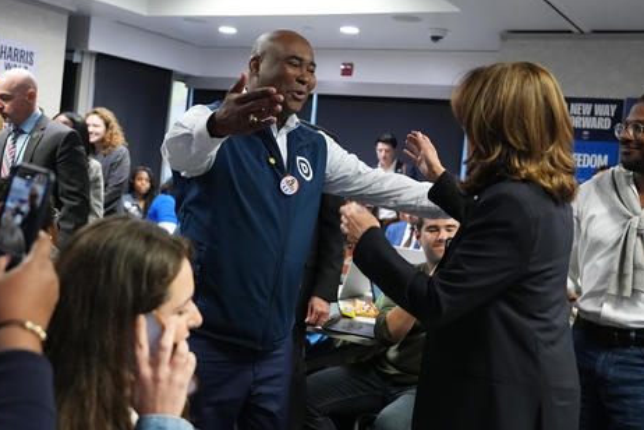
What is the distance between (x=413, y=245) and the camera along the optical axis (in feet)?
20.9

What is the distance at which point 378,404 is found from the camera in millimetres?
3428

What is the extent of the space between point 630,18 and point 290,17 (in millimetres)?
3066

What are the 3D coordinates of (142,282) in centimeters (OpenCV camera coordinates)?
(-27, 10, 111)

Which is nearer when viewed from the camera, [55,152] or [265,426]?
[265,426]

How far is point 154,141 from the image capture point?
9901mm

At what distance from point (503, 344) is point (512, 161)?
39 centimetres

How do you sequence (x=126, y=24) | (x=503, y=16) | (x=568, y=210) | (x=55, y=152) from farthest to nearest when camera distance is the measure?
1. (x=126, y=24)
2. (x=503, y=16)
3. (x=55, y=152)
4. (x=568, y=210)

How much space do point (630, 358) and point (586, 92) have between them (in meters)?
4.83

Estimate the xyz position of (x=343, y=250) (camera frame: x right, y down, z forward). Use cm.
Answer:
(10, 16, 333)

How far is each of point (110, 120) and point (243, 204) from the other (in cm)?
474

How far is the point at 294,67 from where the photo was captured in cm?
234

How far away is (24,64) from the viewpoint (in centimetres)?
732

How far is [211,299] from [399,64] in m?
7.38

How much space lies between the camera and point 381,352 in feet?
11.4

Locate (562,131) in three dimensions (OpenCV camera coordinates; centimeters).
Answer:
(54, -19, 168)

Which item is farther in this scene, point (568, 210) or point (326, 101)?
point (326, 101)

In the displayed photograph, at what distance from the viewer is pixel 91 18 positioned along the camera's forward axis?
8178mm

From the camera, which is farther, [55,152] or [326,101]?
[326,101]

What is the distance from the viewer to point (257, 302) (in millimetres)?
2108

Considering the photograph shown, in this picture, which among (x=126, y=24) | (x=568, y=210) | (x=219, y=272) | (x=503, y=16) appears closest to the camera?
(x=568, y=210)

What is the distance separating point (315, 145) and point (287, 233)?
0.34 meters

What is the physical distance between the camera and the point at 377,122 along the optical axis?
9.42m
